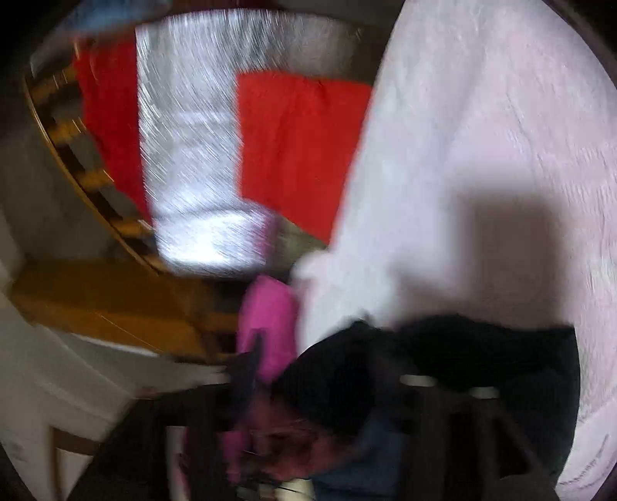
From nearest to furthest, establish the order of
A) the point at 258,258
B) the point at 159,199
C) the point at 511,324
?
the point at 511,324 < the point at 159,199 < the point at 258,258

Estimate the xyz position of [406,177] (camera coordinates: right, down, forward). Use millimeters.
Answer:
(109, -109, 248)

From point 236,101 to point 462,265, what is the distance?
0.603 meters

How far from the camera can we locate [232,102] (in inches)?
18.32

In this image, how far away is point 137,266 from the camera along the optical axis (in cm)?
97.2

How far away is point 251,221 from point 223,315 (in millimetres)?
404

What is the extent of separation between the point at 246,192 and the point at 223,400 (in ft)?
2.195

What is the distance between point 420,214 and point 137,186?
806 mm

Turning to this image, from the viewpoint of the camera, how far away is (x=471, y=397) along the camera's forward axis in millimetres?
61

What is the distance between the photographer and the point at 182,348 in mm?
1018

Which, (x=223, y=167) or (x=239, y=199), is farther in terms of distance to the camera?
(x=239, y=199)

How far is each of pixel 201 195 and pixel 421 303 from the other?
697mm

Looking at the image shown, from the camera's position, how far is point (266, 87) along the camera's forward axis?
0.421 metres

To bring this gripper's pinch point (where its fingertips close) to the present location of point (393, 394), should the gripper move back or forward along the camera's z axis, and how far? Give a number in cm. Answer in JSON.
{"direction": "back", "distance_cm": 5.8}

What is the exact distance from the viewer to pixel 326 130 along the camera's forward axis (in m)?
0.397

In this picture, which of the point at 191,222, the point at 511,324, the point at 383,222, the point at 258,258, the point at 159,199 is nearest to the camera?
the point at 511,324

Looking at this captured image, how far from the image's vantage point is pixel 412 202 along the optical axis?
0.237 m

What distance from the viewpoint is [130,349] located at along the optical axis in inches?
40.26

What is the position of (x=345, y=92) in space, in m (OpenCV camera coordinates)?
(0.062, -0.341, 0.359)

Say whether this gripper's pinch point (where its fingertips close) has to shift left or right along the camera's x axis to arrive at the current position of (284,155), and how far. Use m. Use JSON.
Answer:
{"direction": "left", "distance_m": 0.066}

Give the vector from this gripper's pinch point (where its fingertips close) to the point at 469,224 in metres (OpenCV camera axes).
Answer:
(0.121, -0.072, 0.025)

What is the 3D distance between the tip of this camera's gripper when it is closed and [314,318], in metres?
0.374

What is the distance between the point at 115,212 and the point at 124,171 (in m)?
0.342

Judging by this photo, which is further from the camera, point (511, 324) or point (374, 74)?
point (374, 74)

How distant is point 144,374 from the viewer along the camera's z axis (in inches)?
88.35

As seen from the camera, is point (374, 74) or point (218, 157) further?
point (218, 157)

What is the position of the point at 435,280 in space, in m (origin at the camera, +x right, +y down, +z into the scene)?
(0.112, 0.009, 0.198)
